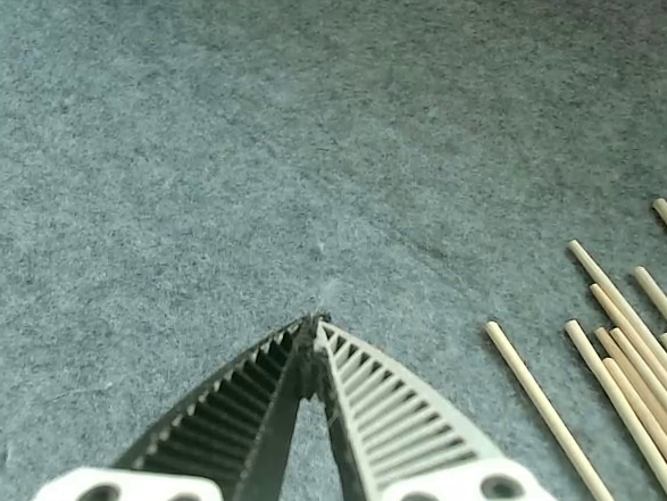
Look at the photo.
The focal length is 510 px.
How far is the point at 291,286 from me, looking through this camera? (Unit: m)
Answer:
0.238 meters
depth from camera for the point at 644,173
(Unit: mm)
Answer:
276 millimeters
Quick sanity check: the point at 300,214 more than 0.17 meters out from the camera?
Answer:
Yes
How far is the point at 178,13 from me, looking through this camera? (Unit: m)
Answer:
0.334 meters
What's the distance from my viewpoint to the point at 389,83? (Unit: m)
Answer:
0.306 meters
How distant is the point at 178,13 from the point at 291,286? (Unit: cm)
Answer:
21.1 centimeters
